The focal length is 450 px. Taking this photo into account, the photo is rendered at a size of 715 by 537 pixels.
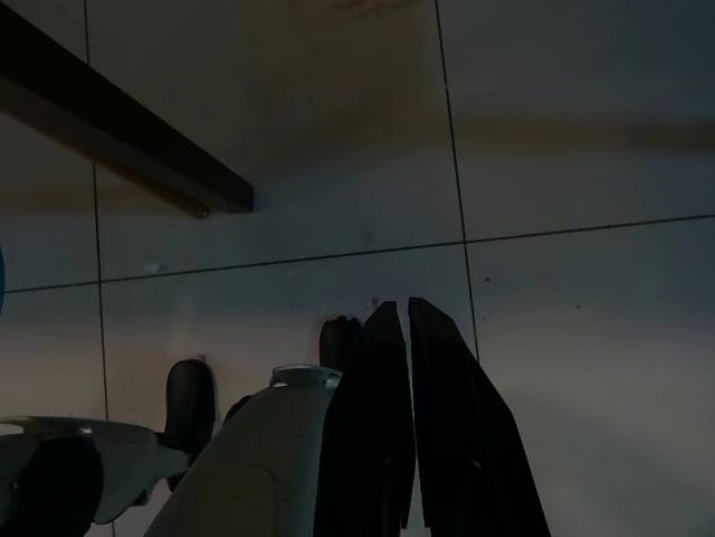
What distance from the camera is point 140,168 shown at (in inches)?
18.02

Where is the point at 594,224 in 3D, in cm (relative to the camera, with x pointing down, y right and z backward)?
(-5.4, 34.4, -65.3)

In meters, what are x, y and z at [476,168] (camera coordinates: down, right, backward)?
(-0.139, 0.176, -0.670)

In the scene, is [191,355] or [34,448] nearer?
[34,448]

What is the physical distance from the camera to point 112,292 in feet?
2.31

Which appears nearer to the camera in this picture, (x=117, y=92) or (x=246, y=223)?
(x=117, y=92)

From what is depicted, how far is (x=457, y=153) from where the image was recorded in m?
0.68

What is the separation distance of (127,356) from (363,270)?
390 millimetres

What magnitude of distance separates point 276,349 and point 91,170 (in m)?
0.42

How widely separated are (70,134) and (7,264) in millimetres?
512

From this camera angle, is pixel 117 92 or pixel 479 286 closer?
pixel 117 92

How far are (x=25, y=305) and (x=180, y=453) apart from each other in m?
0.39

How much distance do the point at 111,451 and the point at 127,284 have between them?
0.33 metres

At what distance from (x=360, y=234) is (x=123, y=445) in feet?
1.31

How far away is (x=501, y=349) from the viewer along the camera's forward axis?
0.65 metres

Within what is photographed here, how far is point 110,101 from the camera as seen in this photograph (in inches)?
14.33

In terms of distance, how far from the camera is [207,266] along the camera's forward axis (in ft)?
2.27

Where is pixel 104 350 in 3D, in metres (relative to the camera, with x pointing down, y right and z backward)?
(0.139, -0.396, -0.699)

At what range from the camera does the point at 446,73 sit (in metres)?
0.69

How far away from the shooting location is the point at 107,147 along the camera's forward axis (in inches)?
15.58

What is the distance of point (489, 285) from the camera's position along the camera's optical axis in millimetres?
654
